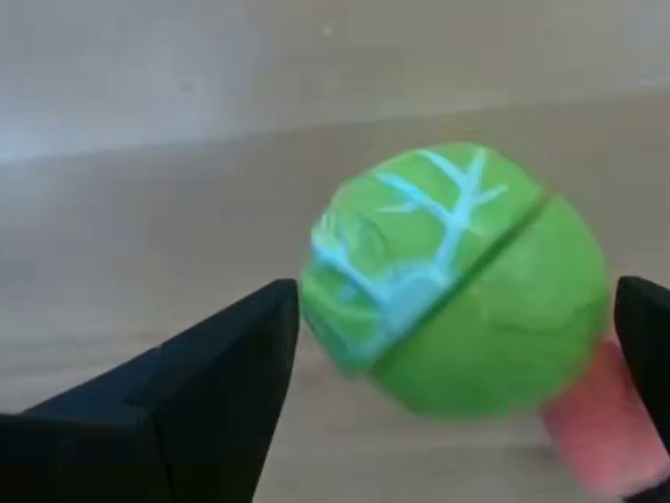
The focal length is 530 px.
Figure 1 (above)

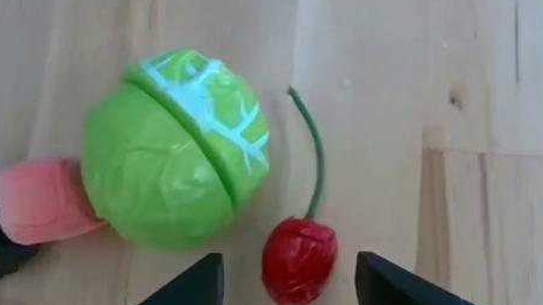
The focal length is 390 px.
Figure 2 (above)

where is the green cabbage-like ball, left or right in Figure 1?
right

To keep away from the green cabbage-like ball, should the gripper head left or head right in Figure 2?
right

